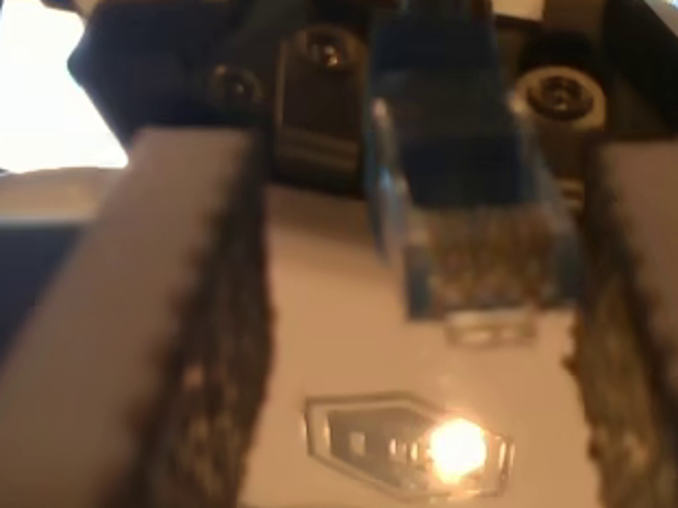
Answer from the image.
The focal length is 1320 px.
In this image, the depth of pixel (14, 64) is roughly 2.510m.
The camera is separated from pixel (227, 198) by 0.102m.
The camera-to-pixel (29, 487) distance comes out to 0.069m.
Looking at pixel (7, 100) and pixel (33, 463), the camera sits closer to pixel (33, 463).
